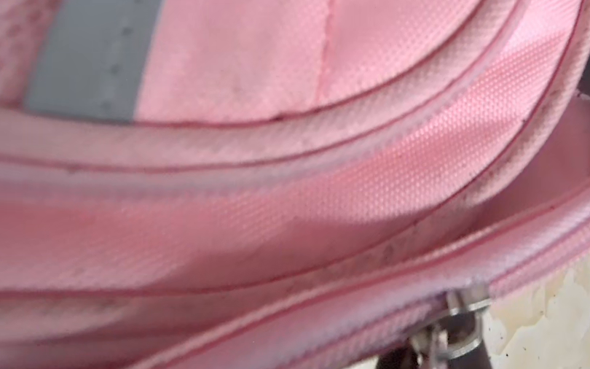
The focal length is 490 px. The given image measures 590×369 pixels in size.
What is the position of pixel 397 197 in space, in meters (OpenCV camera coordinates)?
(0.017, 0.002, 0.079)

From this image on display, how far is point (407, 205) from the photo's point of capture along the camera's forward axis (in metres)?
0.081

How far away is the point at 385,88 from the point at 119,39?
3.3cm

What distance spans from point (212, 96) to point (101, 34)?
1.3 cm

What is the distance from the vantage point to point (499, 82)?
0.077 meters

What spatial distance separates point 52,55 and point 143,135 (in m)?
0.012

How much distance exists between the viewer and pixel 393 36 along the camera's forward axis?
0.067 m

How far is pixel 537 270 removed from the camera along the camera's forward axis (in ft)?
0.290

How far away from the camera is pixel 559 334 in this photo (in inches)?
9.72

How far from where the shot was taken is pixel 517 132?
82 mm

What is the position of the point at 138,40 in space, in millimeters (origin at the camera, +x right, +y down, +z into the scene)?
(-17, -15, 58)

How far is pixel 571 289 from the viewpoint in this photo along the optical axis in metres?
0.250

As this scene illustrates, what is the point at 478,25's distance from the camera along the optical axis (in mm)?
70

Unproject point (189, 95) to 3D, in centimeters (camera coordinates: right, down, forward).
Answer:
(-1.2, -1.0, 6.1)

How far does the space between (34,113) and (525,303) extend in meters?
0.239

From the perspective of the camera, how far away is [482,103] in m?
0.077
